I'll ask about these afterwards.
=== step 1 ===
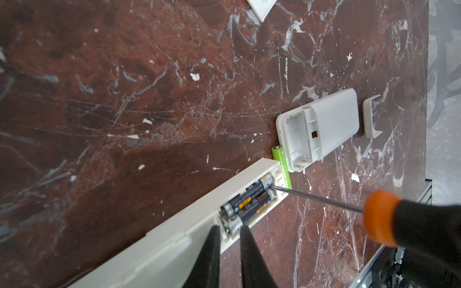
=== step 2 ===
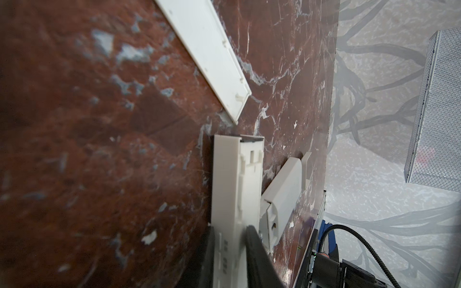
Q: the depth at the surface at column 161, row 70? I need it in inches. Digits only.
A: 2.7
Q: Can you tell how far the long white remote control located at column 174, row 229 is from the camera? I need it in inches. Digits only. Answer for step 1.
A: 3.6
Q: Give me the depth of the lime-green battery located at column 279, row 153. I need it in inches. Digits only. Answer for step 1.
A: 5.7
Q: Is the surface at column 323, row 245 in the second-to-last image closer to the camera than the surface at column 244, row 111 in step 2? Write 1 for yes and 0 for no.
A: 0
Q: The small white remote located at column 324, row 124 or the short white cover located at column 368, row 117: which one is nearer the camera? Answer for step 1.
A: small white remote
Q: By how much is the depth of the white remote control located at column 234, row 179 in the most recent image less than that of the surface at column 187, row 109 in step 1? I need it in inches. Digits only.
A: 1.0
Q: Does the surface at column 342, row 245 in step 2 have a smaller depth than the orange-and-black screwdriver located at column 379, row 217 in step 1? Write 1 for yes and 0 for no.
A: 0
